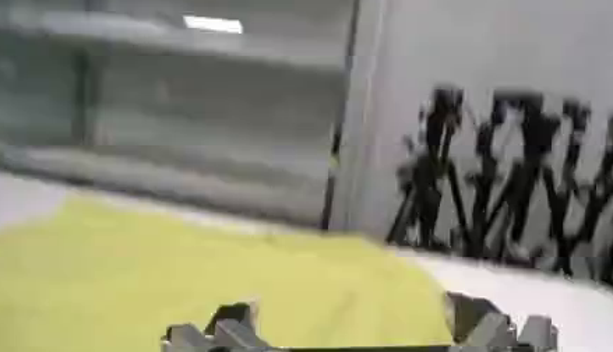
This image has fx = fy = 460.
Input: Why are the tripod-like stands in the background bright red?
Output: They're black, not red.
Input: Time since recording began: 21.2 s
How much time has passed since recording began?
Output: 21.2 seconds have passed since recording began.
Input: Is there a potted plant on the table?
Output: No, there is no potted plant on the table.
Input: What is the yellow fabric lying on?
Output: A white table.
Input: From this vantage point, how far off is the shirt near (158, 280)? Roughly is fine.
Output: 40 centimeters.
